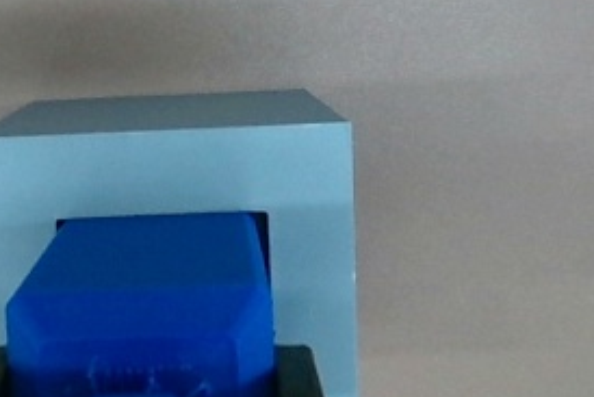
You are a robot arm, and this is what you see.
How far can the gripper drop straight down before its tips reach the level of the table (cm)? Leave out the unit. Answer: 12.1
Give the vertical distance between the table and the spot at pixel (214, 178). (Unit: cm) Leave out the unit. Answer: 7.6
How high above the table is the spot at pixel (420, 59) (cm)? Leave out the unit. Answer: 0.0
